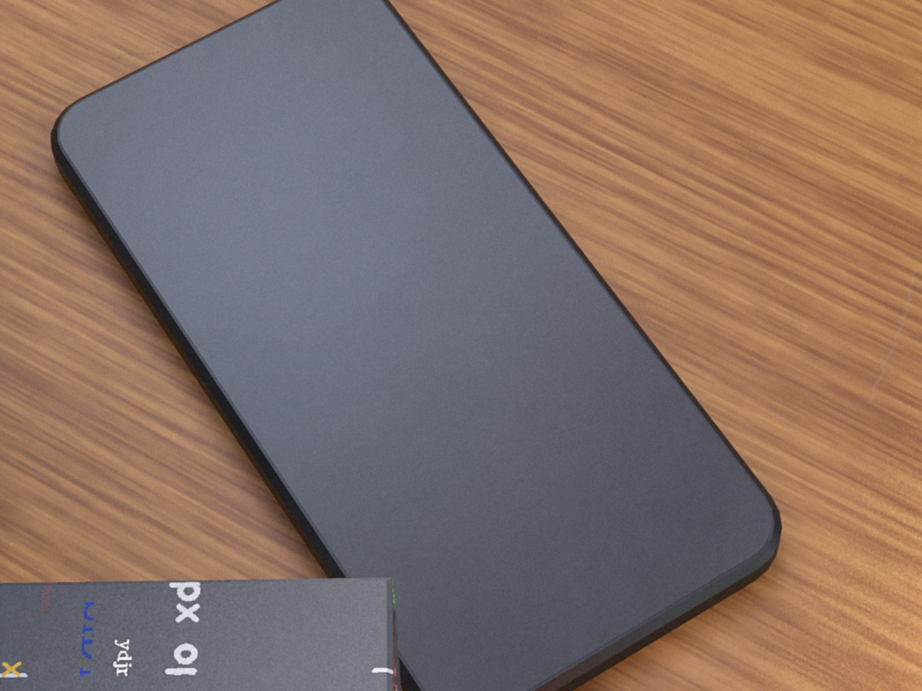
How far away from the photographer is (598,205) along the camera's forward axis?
0.492 metres

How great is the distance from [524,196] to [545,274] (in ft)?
0.058

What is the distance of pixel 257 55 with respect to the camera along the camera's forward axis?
1.641 feet

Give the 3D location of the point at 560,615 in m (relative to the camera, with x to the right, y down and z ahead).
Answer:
(0.017, 0.047, 0.441)

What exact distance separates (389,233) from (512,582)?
7.5 cm

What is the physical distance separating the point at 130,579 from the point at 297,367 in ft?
0.160

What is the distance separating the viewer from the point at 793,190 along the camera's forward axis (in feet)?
1.619

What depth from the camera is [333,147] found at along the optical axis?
1.605 feet

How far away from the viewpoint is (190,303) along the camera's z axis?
472 mm

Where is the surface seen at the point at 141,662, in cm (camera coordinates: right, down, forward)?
(-4.3, 4.3, 34.7)

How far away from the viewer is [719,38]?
20.14 inches

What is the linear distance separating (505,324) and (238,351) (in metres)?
0.049

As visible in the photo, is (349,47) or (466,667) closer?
(466,667)

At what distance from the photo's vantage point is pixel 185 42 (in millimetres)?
512

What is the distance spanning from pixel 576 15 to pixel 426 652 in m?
0.145

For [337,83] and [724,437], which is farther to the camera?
[337,83]

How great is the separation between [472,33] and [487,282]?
64mm

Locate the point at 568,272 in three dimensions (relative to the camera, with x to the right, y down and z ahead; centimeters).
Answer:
(2.0, -1.3, 47.5)

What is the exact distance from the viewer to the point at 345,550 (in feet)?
1.468

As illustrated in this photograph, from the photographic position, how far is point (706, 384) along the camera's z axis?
47.3 centimetres
